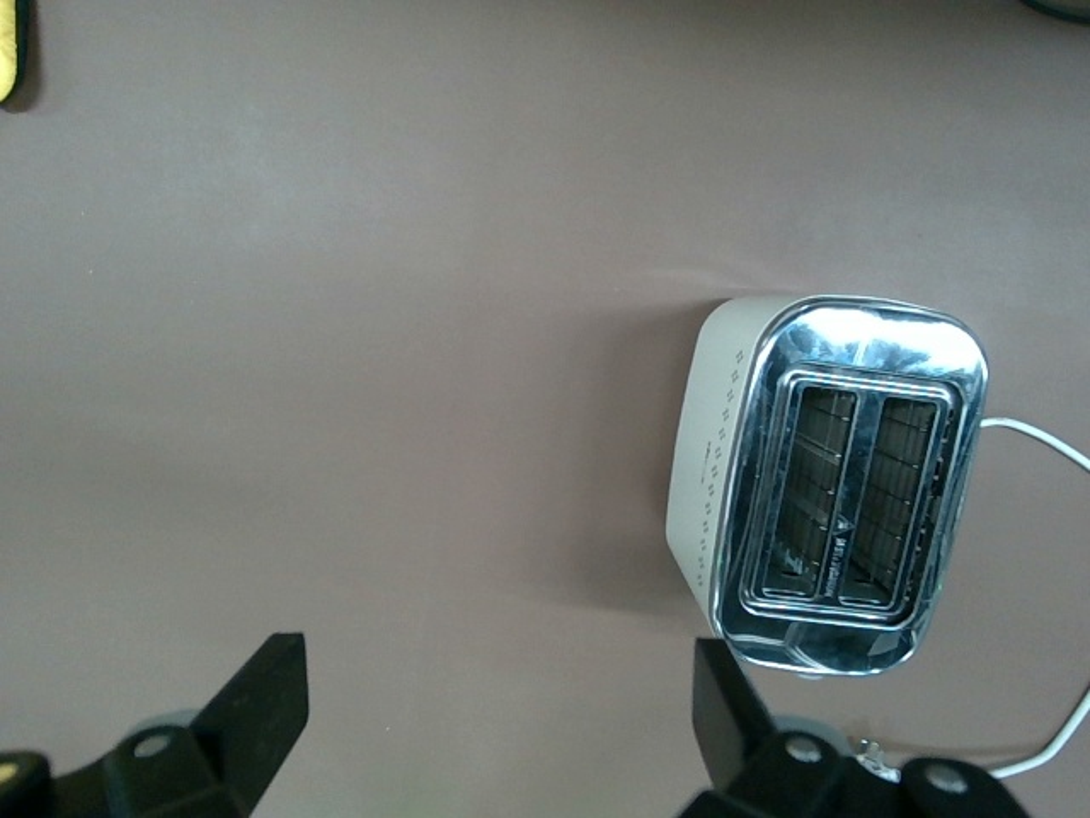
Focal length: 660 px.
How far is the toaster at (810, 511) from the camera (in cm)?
42.5
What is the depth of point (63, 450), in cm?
58.1
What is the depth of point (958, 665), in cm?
63.6
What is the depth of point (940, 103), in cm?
54.9
